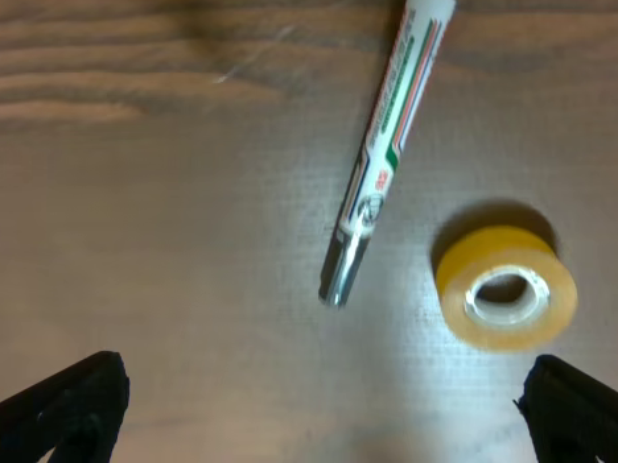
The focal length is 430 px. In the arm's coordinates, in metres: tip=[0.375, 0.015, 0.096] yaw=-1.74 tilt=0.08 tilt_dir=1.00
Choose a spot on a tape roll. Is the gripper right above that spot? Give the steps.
Tape roll: at (501, 252)
Spot straight below the gripper: (335, 201)
Error right in the picture ≈ 0.070 m
Error up in the picture ≈ -0.012 m
Picture right, in the arm's axes = (cos(yaw), sin(yaw)) = (cos(-1.74), sin(-1.74)) = (-0.168, -0.986)
Picture up, in the arm's axes = (-sin(yaw), cos(yaw)) = (0.986, -0.168)
Move = error right · picture right + error up · picture up = 0.070 · (-0.168, -0.986) + (-0.012) · (0.986, -0.168) = (-0.024, -0.067) m
Goal = tip + move = (0.375, 0.015) + (-0.024, -0.067) = (0.351, -0.052) m
Length of the move = √((-0.024)² + (-0.067)²) = 0.071 m
Lined up (within 0.02 m)? 0.071 ≥ 0.02, so no
